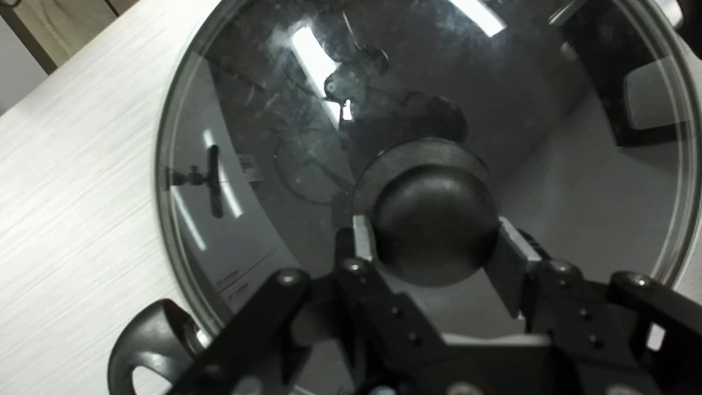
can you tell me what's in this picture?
a black robot gripper is at the round black knob of a see-through lid on a pot, which sits on a pale surface.
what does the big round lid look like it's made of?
it looks like clear glass with a shiny metal rim.
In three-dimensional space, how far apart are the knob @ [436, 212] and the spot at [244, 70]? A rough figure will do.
0.12 m
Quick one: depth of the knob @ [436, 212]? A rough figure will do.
0.16 m
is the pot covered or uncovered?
covered
